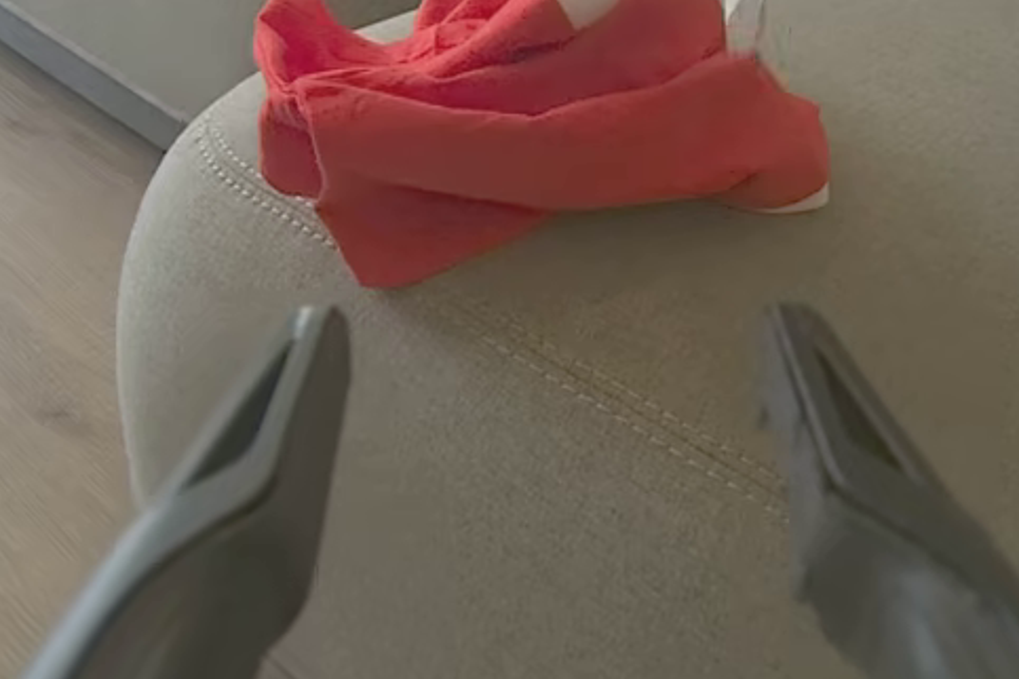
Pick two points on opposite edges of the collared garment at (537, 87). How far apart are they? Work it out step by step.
True size ≈ 16.4 cm
Edges: (261, 143), (726, 49)
Size in pixels = √((726 - 261)² + (143 - 49)²) = 474 px
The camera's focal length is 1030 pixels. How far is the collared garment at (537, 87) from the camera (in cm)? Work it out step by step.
Distance from the camera = focal length · true size / size in pixels = 1030 · 16.4 / 474 = 35.6 cm
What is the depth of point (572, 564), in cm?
33.4
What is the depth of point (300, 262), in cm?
38.9
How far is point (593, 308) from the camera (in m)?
0.350
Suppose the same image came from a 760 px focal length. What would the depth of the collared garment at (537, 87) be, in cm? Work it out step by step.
Distance from the camera = focal length · true size / size in pixels = 760 · 16.4 / 474 = 26.3 cm
